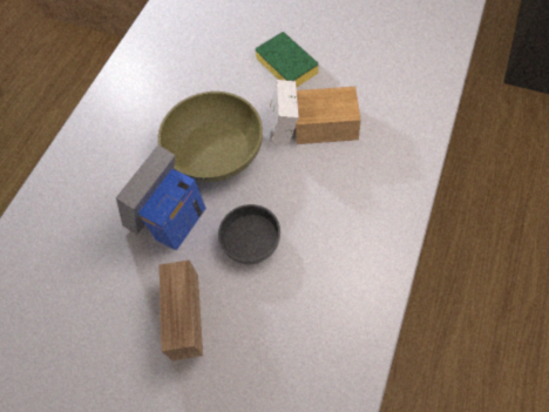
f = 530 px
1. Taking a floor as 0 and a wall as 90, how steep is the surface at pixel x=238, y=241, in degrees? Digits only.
0
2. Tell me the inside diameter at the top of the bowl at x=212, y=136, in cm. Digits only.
14.4
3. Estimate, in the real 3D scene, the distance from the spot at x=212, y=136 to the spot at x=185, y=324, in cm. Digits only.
30.4
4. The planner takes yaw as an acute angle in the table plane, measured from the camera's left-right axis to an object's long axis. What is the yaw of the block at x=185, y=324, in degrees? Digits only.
83
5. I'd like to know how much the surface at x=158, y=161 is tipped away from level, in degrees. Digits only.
18
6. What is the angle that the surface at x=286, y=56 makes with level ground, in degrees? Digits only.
0
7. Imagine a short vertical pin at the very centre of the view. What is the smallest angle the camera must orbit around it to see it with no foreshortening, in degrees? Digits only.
62
